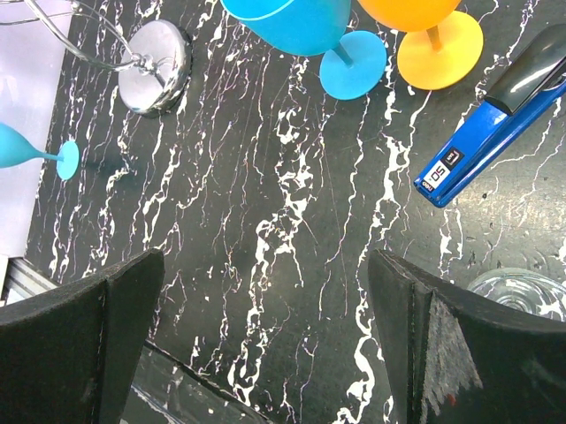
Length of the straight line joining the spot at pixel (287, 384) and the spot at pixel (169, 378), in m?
0.190 m
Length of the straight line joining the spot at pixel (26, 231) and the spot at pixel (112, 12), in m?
0.477 m
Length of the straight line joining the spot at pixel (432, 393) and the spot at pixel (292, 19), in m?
0.231 m
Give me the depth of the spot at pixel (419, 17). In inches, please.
8.9 in
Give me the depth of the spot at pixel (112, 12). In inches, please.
24.3 in
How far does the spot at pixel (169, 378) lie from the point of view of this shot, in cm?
47.2 cm
